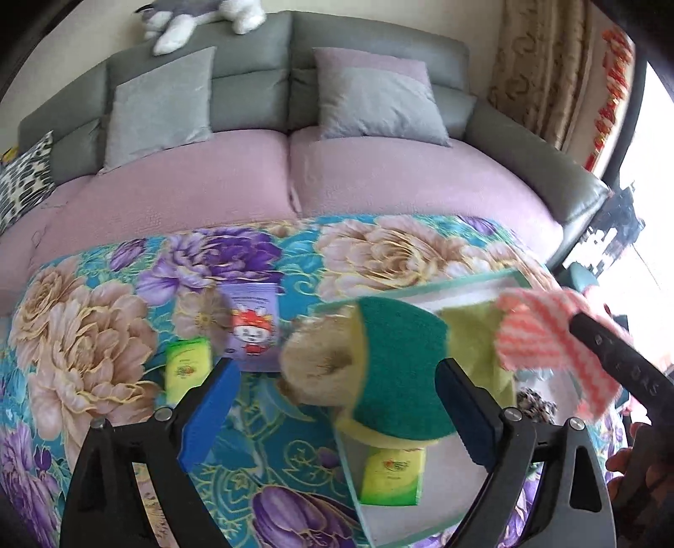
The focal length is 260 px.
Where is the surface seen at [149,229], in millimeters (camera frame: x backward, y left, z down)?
(-348, 317, -103)

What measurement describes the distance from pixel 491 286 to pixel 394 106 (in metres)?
0.598

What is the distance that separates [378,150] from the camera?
0.566 meters

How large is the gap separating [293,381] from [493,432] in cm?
13.8

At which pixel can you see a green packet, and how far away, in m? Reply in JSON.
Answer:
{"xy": [392, 476], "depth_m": 0.157}

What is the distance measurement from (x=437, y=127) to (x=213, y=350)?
2.675 feet

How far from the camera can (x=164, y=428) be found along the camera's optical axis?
6.0cm

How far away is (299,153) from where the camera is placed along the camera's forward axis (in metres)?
0.596

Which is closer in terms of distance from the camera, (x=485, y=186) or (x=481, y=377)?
(x=481, y=377)

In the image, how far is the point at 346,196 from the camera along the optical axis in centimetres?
44.6

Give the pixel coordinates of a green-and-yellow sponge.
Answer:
(400, 371)

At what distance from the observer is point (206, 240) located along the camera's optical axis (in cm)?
33.1

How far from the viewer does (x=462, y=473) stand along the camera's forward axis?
6.79 inches

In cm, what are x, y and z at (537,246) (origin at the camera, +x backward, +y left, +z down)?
(-56.5, -57.4, -12.4)

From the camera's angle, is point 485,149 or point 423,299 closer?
point 423,299

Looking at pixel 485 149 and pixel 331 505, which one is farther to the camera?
pixel 485 149

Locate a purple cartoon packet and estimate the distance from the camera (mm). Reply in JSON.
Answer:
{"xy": [253, 325], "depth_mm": 232}

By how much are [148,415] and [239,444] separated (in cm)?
9.9

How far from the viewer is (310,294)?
0.288 m

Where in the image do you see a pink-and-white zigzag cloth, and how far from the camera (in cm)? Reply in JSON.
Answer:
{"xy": [544, 333], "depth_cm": 19.9}

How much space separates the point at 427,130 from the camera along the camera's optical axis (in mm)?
631

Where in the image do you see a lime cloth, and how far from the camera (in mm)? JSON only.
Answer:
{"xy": [472, 333], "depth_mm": 247}
